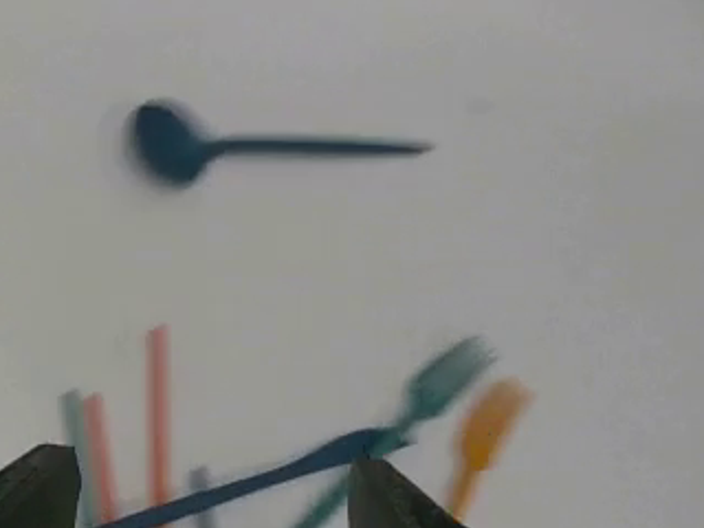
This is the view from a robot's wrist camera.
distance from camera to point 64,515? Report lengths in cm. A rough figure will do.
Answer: 14 centimetres
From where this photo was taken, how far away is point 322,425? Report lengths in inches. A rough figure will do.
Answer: 16 inches
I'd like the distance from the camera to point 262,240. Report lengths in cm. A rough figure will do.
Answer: 43 centimetres
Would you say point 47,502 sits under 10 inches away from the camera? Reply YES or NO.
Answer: YES
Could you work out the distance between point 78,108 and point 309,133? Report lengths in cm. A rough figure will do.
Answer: 12 centimetres
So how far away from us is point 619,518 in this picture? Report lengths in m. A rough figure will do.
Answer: 0.48 metres
